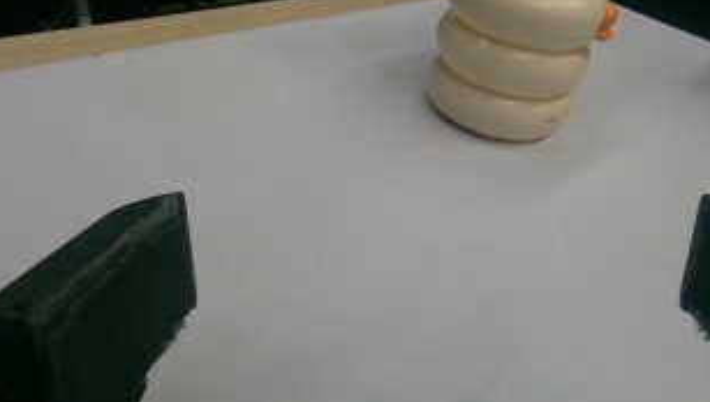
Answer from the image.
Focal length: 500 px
Work out how far the surface at column 237, row 183 is from the camera's viewpoint. [inches] Number only.
10.5

In terms of distance to the camera, which is greater: the surface at column 278, row 54 or the surface at column 570, row 248?
surface at column 278, row 54

what is distance of the surface at column 669, row 370 to the camera
[inches] Number only.
8.2

